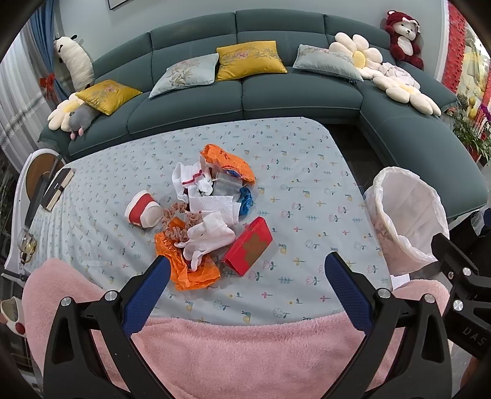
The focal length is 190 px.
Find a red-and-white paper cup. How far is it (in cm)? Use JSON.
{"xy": [142, 210], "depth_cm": 36.0}
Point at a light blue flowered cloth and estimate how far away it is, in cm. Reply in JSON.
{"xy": [307, 184], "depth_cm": 40.9}
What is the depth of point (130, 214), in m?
0.37
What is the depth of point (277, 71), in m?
0.93
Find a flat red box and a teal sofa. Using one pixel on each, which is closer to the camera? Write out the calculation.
Flat red box: at (248, 245), depth ≈ 30.0 cm
Teal sofa: at (245, 91), depth ≈ 89.8 cm
Depths: 30.0 < 89.8
Closer: flat red box
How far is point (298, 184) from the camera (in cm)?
40.9
